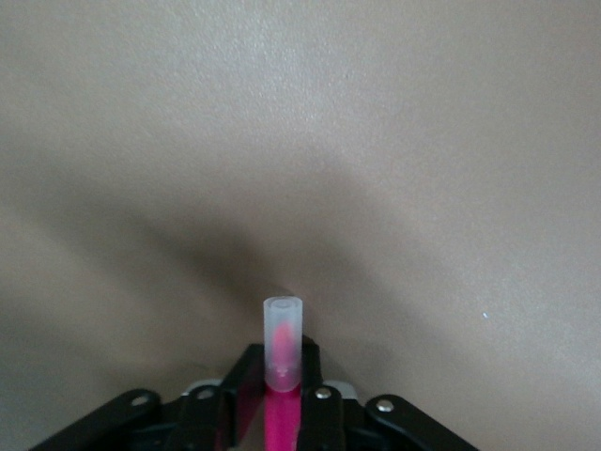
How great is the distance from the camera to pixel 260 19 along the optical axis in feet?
0.393

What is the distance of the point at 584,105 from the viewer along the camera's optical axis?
0.136 m

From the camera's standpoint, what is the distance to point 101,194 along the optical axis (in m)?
0.130

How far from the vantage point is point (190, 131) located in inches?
5.00

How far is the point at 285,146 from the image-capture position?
0.427 ft

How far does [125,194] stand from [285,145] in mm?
61

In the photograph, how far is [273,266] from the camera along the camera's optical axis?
14.2cm

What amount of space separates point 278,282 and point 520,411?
13.3cm

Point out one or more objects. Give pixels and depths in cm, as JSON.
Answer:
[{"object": "magenta-pink marker", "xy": [282, 414], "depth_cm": 14.2}]

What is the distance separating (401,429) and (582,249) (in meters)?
0.115

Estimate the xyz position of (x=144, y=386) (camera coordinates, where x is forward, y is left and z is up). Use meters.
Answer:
(0.152, 0.067, -0.066)

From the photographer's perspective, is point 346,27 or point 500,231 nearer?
point 346,27

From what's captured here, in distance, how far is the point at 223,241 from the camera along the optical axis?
13.8 cm

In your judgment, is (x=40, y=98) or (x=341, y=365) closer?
(x=40, y=98)

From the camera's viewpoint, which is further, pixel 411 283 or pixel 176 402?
pixel 411 283

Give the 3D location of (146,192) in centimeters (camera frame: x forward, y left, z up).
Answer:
(13.1, 5.7, 1.4)

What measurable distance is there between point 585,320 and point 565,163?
2.90 inches

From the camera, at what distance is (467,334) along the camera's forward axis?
0.158 meters
